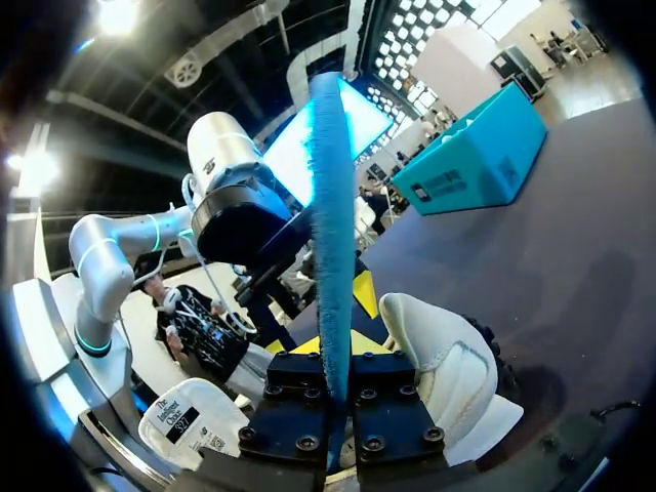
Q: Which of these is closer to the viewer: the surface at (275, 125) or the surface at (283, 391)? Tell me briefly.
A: the surface at (283, 391)
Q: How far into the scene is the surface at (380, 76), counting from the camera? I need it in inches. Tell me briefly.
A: About 210.5 in from the camera.
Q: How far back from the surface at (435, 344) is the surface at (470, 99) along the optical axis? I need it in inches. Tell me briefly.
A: by 141.1 in
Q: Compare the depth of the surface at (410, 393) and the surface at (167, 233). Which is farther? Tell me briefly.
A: the surface at (167, 233)
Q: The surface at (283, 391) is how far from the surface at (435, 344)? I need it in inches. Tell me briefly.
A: ~2.7 in
